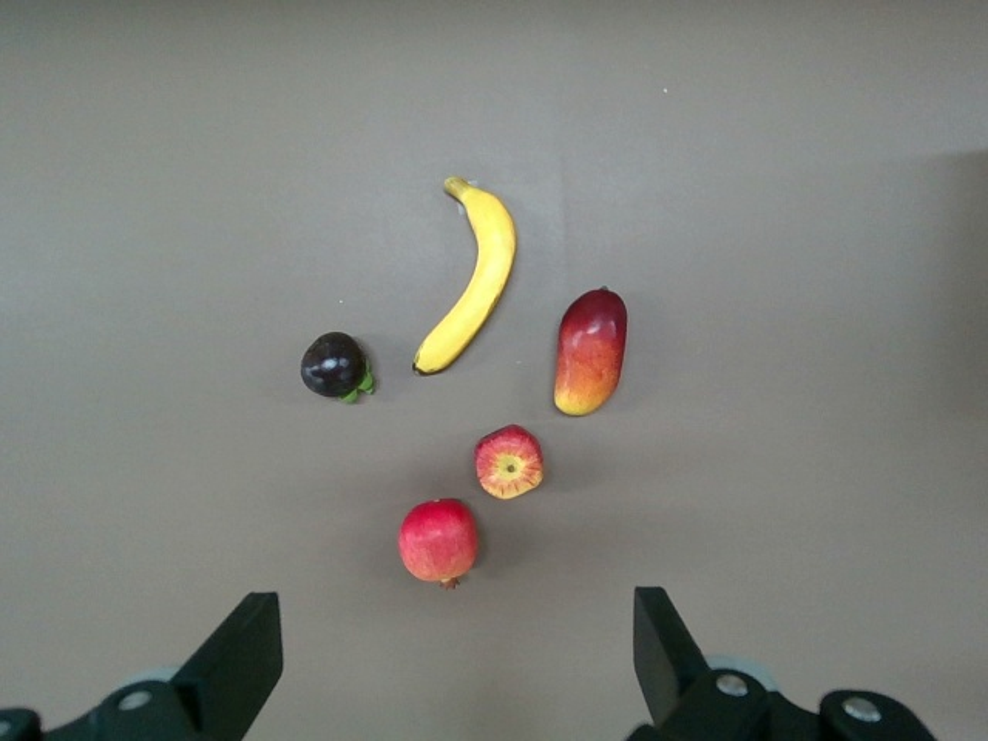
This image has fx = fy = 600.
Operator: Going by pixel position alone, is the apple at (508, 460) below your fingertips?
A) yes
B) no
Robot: B
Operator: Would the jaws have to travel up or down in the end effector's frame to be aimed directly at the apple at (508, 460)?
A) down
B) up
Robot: A
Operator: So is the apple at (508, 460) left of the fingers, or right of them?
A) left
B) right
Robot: B
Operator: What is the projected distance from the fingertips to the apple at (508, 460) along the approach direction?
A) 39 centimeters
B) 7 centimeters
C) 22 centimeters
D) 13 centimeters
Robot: A
